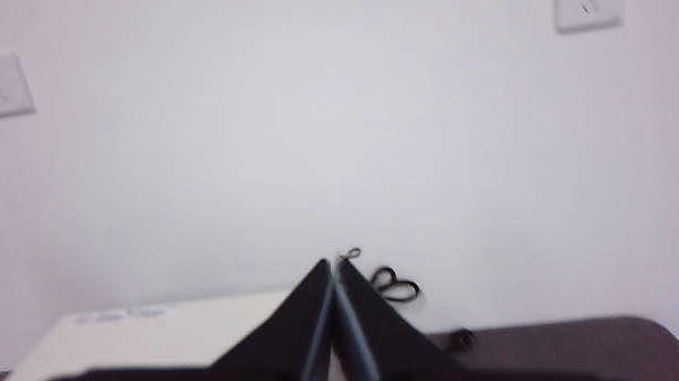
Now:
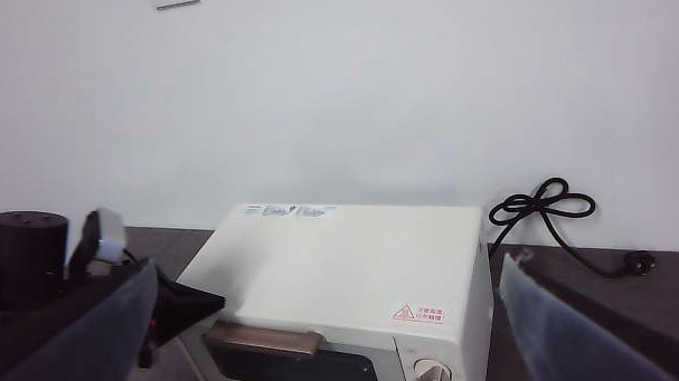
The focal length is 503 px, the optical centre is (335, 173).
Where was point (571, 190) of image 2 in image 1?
[400, 278]
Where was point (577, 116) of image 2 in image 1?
[394, 209]
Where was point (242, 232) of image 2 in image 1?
[68, 343]
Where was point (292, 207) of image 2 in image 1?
[130, 310]
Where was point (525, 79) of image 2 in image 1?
[349, 178]
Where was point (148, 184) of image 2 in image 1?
out of view
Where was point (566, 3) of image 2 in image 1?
[373, 115]
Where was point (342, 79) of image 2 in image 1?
[185, 184]
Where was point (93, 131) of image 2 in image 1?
out of view
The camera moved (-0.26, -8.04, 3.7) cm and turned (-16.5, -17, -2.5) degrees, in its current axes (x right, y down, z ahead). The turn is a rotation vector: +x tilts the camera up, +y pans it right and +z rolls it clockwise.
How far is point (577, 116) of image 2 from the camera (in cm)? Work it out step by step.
In image 1: (394, 209)
Lens distortion: small
Corrected for the turn = (394, 209) rotated by (16.5, 17, 2.5) degrees = (561, 64)
Disparity in y = 64 − 116 = -52 px
Pixels from centre = 64 − 173 = -109 px
Depth = (focal length × move down − pixels from centre × move ahead) / disparity = (503 × (-8.04) − (-109) × 3.7) / (-52) = (-4044.12 − (-403.3)) / (-52) = -3640.82 / (-52) = 70.0 cm
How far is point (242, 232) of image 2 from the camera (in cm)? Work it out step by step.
In image 1: (68, 343)
Lens distortion: small
Corrected for the turn = (68, 343) rotated by (16.5, 17, 2.5) degrees = (243, 175)
Disparity in y = 175 − 232 = -57 px
Pixels from centre = 175 − 173 = 2 px
Depth = (focal length × move down − pixels from centre × move ahead) / disparity = (503 × (-8.04) − 2 × 3.7) / (-57) = (-4044.12 − 7.4) / (-57) = -4051.52 / (-57) = 71.1 cm
